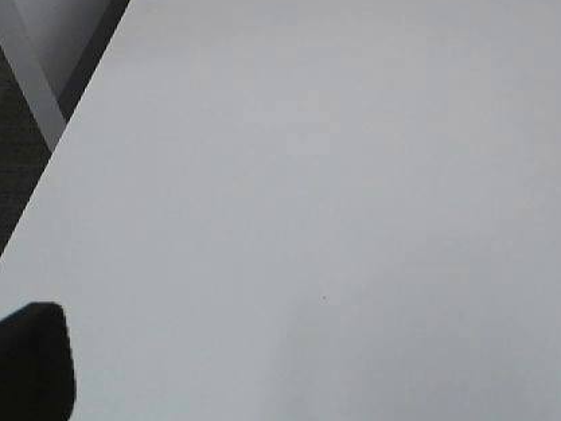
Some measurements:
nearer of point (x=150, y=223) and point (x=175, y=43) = point (x=150, y=223)
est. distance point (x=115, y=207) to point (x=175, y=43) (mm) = 188
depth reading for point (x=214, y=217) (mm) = 475
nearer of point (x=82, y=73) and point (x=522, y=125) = point (x=522, y=125)
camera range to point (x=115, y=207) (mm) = 487
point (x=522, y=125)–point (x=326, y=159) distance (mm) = 158
